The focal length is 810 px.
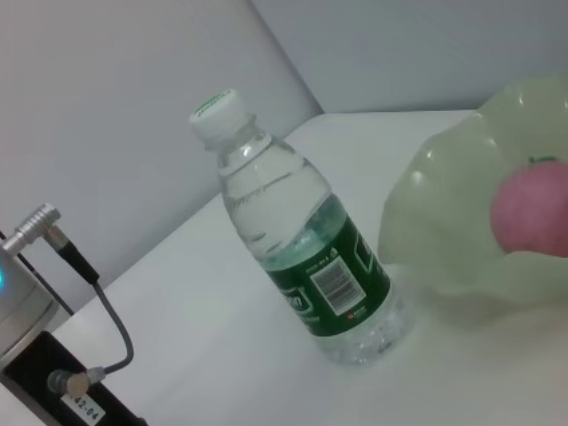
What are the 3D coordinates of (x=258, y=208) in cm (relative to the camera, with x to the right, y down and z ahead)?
(-1.4, -0.2, 44.4)

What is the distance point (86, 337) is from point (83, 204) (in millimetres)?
155

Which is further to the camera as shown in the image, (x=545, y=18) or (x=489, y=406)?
(x=545, y=18)

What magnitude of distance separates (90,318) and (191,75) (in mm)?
278

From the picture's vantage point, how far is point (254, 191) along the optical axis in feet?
1.451

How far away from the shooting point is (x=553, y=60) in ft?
1.996

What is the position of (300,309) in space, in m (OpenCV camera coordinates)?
(0.009, 0.056, 0.471)

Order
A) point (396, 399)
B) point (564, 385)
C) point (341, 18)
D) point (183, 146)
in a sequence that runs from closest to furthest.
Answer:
point (564, 385) → point (396, 399) → point (341, 18) → point (183, 146)

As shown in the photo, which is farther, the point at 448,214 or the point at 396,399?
the point at 448,214

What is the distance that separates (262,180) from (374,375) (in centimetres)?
13.2

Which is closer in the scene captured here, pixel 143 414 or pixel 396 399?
pixel 396 399

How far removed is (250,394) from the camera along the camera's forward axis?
52.7cm

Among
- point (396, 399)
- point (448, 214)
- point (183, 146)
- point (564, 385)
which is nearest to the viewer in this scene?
point (564, 385)

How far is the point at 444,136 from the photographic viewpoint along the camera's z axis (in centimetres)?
53.7

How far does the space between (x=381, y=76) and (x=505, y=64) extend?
0.544ft

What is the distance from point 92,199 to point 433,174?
1.485 feet

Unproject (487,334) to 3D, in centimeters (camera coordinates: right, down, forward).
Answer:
(11.1, 6.7, 43.9)

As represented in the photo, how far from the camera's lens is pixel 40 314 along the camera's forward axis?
1.216 ft

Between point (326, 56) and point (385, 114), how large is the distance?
0.298 ft

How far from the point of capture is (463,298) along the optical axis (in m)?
0.480

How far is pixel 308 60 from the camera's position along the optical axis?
873mm

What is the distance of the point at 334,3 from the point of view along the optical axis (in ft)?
2.516

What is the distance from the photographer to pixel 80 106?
0.841m
